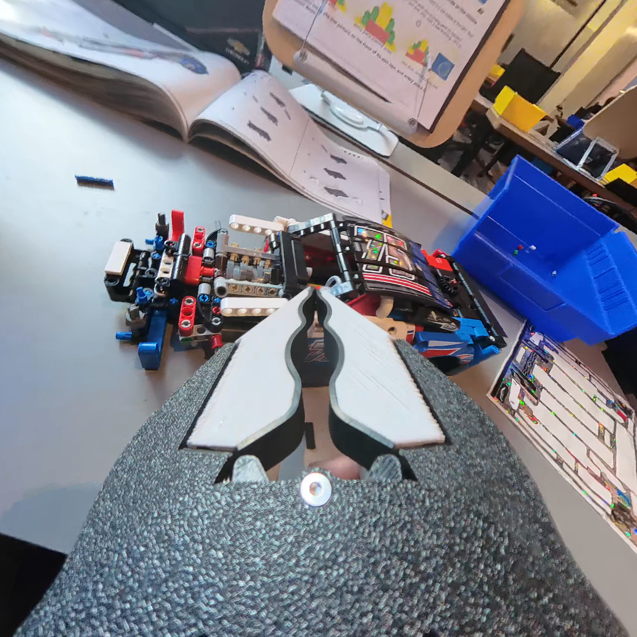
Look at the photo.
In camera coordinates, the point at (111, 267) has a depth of 0.152 m.
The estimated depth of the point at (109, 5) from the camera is 0.414 m.
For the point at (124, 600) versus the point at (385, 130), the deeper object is the point at (385, 130).
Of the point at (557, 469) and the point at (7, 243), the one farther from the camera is the point at (557, 469).
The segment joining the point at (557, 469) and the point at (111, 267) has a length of 0.368 m.
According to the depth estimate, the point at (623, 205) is 1.412 m from the camera.
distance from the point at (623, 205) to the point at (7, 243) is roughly 2.258 m
